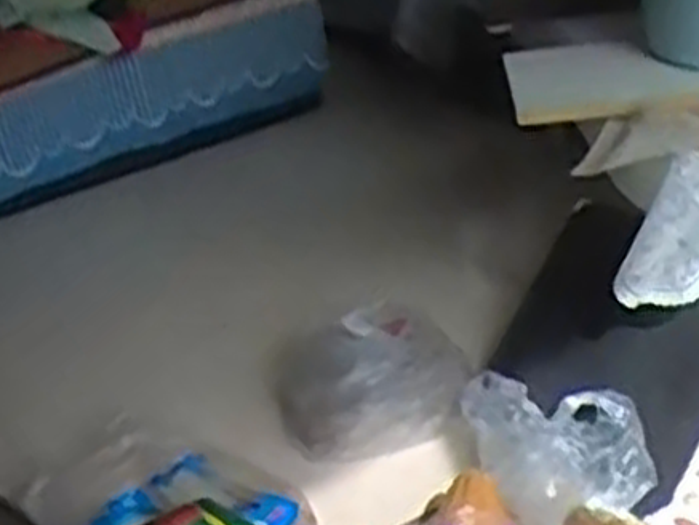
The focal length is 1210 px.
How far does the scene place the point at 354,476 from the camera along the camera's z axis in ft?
5.334

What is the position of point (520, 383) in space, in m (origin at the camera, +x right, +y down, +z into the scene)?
(0.233, 0.164, 1.635)

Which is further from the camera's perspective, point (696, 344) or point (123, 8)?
point (123, 8)

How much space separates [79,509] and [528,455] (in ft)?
2.050

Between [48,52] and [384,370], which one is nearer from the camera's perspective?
[384,370]

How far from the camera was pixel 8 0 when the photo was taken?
271.1 centimetres

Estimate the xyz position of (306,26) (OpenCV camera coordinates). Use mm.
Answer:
(-101, -554, 2860)

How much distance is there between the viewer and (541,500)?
1413 millimetres

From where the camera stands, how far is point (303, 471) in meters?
1.601

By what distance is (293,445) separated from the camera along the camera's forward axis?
1613mm

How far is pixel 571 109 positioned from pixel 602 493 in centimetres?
48.8

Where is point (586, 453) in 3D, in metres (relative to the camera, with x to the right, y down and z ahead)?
(0.283, 0.229, 1.434)

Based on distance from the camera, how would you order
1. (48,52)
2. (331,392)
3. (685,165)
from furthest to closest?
(48,52) > (331,392) > (685,165)

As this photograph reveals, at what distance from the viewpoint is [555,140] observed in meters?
2.730

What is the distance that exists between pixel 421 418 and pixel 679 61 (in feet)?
2.016

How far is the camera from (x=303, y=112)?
2860 millimetres

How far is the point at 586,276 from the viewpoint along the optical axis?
1.698 m

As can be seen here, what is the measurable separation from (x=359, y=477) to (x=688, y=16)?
0.776 metres

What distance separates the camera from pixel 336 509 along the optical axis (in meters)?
1.617

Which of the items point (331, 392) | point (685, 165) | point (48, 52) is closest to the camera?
point (685, 165)

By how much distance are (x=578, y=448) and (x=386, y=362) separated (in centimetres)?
30.4

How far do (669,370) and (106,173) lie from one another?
1422 mm
